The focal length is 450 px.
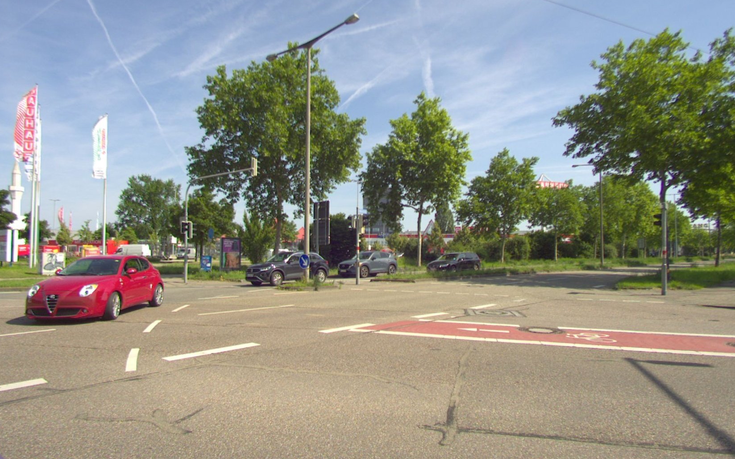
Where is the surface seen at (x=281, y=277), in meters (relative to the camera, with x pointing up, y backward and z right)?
(-2.09, -19.60, -3.82)

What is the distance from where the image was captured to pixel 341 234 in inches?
1605

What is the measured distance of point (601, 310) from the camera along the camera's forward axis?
12.6 metres

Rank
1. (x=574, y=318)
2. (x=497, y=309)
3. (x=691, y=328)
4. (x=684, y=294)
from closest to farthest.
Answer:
(x=691, y=328), (x=574, y=318), (x=497, y=309), (x=684, y=294)

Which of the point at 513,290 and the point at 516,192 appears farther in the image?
the point at 516,192

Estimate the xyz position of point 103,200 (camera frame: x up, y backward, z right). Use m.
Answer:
(2.25, -33.74, -20.74)

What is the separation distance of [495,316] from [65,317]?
9.89 meters

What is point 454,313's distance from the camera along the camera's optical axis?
11325 mm

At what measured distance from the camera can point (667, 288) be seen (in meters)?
19.8

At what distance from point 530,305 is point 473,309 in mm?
2200

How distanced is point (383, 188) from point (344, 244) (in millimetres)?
7102

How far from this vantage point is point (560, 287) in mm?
20657

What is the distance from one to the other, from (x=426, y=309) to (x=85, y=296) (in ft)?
27.4

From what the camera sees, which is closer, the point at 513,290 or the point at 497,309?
the point at 497,309

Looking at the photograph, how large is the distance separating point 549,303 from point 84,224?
61.6m

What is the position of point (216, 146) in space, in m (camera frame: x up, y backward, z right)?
(5.13, -27.77, -9.58)

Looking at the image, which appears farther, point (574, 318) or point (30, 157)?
point (30, 157)

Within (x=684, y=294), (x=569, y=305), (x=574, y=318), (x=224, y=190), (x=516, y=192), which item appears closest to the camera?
(x=574, y=318)

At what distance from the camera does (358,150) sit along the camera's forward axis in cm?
2571

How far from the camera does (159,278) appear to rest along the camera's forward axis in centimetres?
1208

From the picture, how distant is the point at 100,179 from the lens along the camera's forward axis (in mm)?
33708

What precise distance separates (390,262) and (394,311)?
58.0ft

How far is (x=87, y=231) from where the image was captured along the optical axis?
5763 centimetres
